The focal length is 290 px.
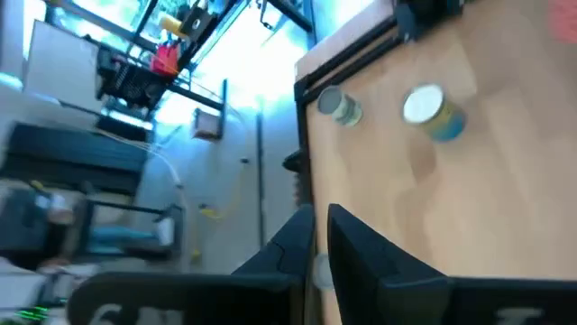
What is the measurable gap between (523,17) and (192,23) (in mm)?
1947

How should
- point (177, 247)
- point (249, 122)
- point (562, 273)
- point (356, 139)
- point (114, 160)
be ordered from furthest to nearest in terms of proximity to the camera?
point (114, 160), point (177, 247), point (249, 122), point (356, 139), point (562, 273)

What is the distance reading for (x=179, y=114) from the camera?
4.18m

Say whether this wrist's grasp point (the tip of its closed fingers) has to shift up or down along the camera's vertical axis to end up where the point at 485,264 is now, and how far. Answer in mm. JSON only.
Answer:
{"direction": "down", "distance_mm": 123}

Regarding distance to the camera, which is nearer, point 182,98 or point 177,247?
point 177,247

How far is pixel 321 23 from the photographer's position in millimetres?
2285

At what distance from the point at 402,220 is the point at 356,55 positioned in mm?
413

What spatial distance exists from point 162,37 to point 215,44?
4.902 ft

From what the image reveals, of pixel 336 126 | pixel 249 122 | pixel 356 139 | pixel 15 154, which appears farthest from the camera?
pixel 15 154

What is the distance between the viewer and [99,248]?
9.601 ft

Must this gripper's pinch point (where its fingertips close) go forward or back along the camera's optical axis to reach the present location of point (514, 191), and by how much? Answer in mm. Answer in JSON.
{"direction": "forward", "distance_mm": 300}

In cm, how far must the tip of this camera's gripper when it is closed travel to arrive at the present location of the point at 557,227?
42.3

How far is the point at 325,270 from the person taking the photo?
1.711 ft

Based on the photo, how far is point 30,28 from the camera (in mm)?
2952

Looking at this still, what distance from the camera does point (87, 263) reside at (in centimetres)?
296.2

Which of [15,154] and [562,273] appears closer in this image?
[562,273]

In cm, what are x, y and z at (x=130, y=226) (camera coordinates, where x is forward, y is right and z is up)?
(377.0, -209.3, -79.2)

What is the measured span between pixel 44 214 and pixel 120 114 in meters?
2.03

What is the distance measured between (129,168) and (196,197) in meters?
1.85

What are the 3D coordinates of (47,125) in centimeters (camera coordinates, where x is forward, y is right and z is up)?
(384.4, -325.2, 53.7)

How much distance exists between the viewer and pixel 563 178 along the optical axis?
37.5 cm

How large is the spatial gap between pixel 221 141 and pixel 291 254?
3.12 meters

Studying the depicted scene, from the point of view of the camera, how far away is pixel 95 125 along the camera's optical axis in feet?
13.46

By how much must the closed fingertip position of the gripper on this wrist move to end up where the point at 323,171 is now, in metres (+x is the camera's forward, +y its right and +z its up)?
(0.591, 0.067, 0.003)

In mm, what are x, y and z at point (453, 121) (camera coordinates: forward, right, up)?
(458, 258, 69)

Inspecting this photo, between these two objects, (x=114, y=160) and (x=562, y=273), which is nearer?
(x=562, y=273)

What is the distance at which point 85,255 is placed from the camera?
2.73m
